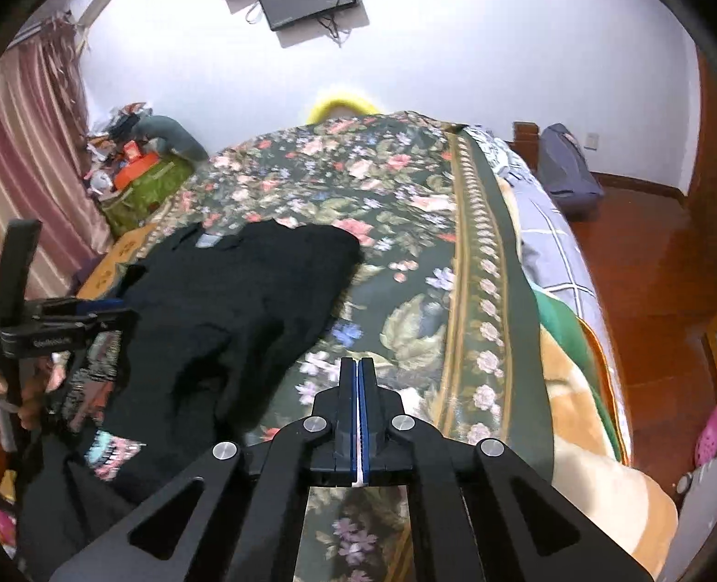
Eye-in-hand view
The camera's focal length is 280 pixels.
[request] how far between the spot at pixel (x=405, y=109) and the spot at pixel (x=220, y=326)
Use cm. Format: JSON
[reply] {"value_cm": 132.6}
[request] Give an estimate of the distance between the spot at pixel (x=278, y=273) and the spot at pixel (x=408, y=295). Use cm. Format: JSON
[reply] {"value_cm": 9.4}
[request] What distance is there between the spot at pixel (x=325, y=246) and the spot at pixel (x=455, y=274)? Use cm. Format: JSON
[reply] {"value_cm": 9.6}
